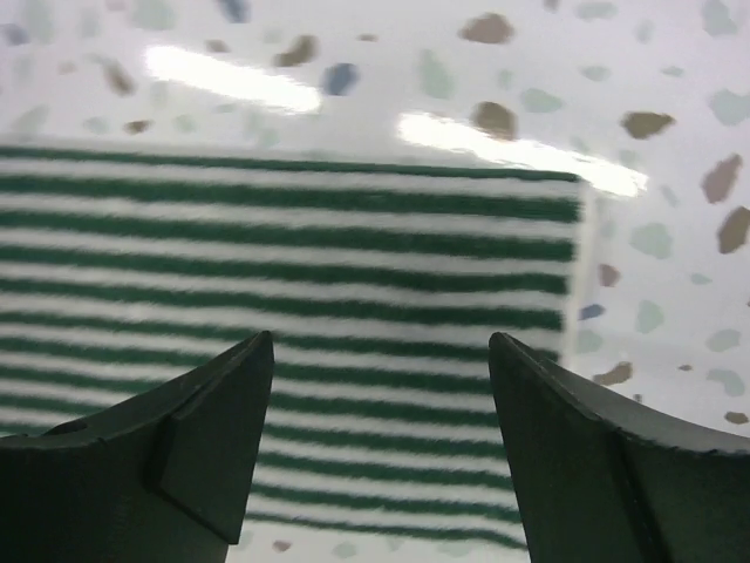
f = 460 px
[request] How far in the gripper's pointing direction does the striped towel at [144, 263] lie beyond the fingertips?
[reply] Approx. 7.7 cm.
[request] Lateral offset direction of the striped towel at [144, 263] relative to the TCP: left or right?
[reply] Left.
